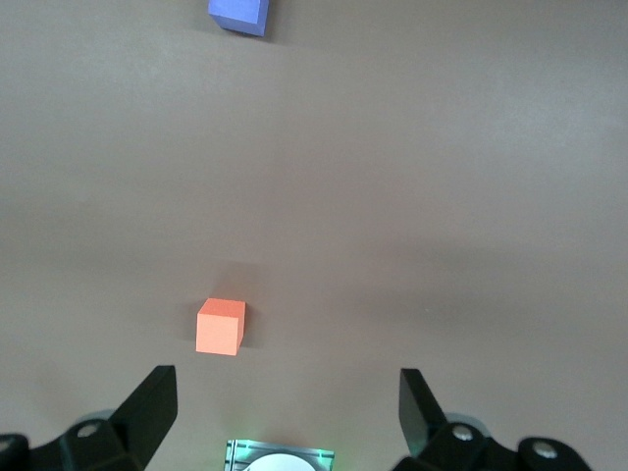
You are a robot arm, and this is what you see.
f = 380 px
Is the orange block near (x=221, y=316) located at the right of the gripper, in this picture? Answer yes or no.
No.
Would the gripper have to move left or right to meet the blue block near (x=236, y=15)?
The lateral correction needed for the blue block near (x=236, y=15) is to the left.
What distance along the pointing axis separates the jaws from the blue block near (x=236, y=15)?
Moving straight along its axis, the tool tip reaches the level of the blue block near (x=236, y=15) after 32.2 centimetres.
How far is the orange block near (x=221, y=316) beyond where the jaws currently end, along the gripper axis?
The approach depth from the fingertips to the orange block near (x=221, y=316) is about 38.7 centimetres.
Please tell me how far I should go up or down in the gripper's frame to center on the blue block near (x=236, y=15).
The up/down offset of the blue block near (x=236, y=15) from the tool axis, in gripper coordinates, is 28.9 centimetres up.
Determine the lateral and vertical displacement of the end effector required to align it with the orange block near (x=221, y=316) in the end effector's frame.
The in-plane displacement from the gripper axis to the orange block near (x=221, y=316) amounts to 12.6 centimetres to the left and 10.3 centimetres down.
